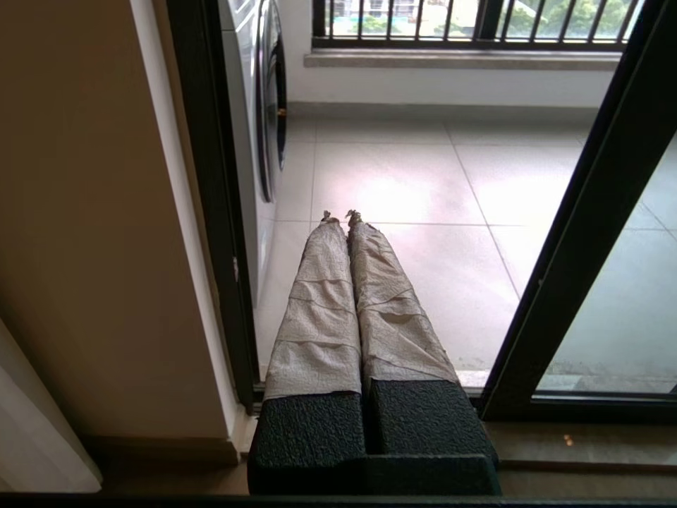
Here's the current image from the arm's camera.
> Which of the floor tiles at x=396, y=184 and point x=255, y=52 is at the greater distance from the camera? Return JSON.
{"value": "floor tiles at x=396, y=184"}
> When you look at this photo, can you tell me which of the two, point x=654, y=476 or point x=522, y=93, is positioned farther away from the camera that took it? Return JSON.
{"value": "point x=522, y=93"}
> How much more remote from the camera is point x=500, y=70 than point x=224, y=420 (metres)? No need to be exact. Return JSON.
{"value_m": 1.2}
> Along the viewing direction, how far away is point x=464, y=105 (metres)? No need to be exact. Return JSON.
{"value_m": 2.1}
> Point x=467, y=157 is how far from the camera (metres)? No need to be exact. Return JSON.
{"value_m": 1.8}
